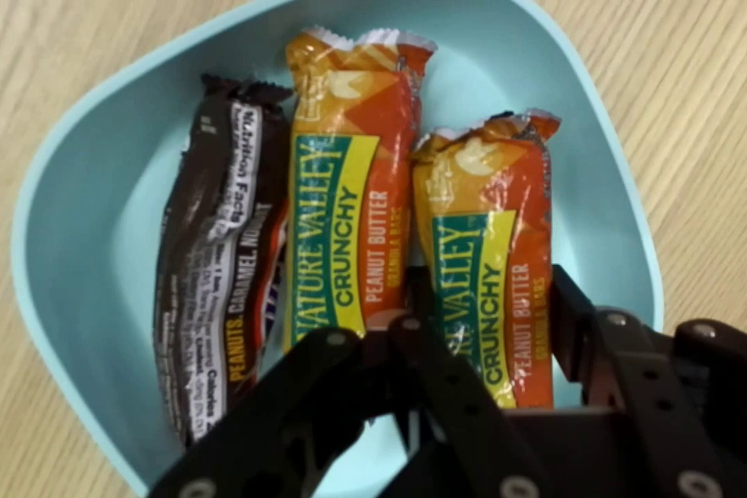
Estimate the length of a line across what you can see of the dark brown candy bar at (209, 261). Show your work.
Actual size ≈ 3.3 cm
Opposite edges: (158, 254), (274, 271)
Apparent size = √((274 − 158)² + (271 − 254)²) = 117 px
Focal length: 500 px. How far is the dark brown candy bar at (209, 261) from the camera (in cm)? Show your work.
Distance = focal length × actual size ÷ apparent size = 500 × 3.3 ÷ 117 = 14.1 cm
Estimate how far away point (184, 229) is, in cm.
14.2
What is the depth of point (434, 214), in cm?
14.5
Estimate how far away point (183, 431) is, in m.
0.15
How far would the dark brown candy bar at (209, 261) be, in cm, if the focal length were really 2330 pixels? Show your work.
Distance = focal length × actual size ÷ apparent size = 2330 × 3.3 ÷ 117 = 65.7 cm
